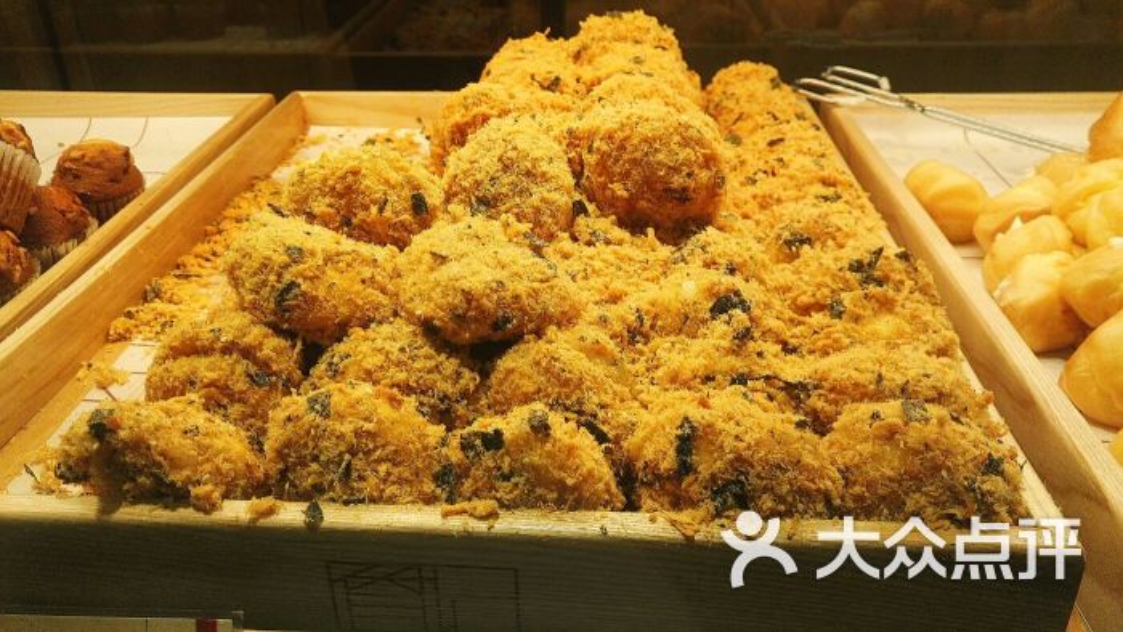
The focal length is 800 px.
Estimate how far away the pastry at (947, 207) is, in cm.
53.2
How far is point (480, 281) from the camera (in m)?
0.35
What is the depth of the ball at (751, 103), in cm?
66.8
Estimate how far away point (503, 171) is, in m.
0.43
